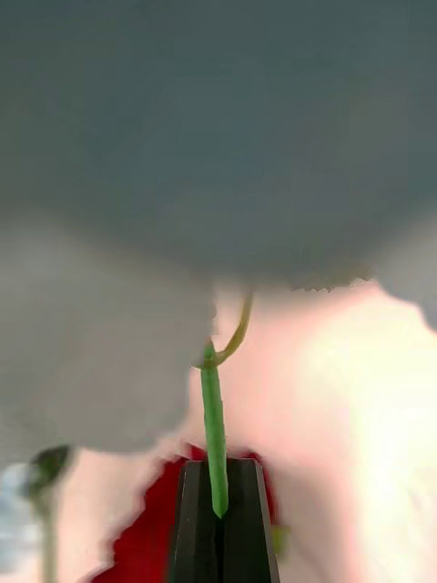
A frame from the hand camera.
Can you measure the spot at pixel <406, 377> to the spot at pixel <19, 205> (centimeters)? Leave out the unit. 26.1
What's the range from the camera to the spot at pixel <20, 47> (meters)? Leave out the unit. 0.255
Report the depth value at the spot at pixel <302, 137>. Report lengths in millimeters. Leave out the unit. 172
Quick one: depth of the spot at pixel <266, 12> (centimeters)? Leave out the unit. 18.0
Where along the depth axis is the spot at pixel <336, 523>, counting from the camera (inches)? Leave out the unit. 6.4
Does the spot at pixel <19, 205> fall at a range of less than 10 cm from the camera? no
